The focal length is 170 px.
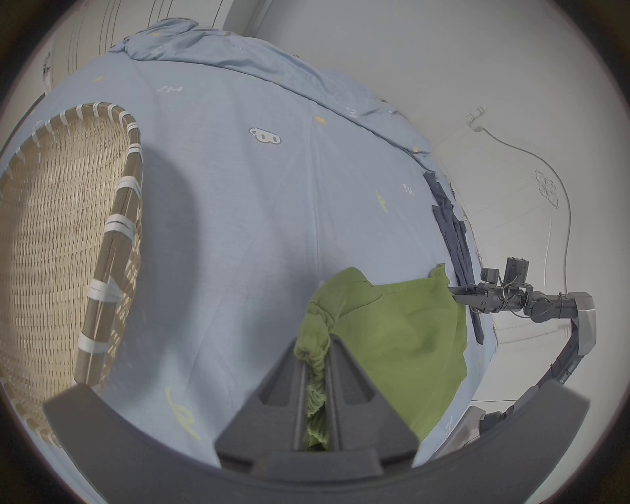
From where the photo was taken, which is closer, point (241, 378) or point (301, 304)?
point (241, 378)

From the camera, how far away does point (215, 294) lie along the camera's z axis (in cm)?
13.0

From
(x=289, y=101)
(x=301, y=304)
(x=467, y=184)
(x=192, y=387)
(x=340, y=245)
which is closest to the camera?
(x=192, y=387)

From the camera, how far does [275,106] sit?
276mm

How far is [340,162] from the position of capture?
0.986 feet

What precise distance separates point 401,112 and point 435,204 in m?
1.32

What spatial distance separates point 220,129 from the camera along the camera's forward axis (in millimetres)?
189

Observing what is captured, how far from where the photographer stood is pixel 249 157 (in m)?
0.20

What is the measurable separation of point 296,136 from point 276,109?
8.9 centimetres

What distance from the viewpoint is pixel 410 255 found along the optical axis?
310 mm

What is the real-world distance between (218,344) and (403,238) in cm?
34.1

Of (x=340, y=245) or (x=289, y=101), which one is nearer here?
(x=340, y=245)

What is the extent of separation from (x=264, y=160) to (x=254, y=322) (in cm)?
20.0

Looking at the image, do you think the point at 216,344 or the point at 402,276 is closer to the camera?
the point at 216,344

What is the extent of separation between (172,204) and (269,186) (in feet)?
0.37

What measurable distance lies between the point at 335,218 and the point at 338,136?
250 millimetres

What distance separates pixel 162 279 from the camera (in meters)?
0.11

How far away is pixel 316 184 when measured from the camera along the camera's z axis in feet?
0.79

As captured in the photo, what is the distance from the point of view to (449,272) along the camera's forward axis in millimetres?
403

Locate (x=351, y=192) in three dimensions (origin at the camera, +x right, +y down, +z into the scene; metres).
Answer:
(0.061, -0.103, 0.280)

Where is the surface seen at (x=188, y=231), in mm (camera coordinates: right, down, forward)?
(-117, -19, 134)

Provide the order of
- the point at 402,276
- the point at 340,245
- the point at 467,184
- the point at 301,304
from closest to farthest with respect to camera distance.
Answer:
the point at 301,304, the point at 340,245, the point at 402,276, the point at 467,184

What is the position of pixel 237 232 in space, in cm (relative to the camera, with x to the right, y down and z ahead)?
(-7.7, -2.0, 15.9)
